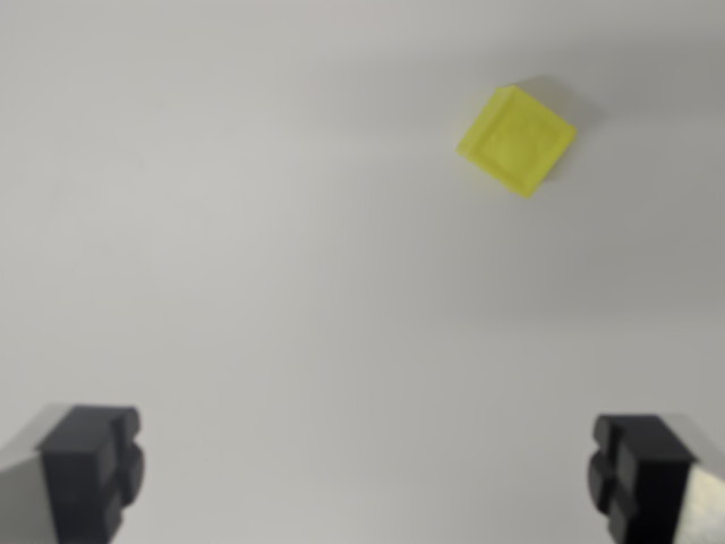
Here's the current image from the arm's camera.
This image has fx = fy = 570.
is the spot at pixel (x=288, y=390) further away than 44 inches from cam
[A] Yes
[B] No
B
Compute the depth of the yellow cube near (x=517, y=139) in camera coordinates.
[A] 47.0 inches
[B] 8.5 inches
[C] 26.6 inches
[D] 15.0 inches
D
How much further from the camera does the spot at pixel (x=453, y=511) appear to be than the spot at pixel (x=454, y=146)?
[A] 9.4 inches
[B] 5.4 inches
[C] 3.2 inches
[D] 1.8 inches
C
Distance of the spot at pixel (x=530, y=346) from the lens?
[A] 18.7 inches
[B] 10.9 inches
A
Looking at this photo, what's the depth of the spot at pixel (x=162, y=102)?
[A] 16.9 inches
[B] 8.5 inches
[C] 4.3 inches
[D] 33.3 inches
A
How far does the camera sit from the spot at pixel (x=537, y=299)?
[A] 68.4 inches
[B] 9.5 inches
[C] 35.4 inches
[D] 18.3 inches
D
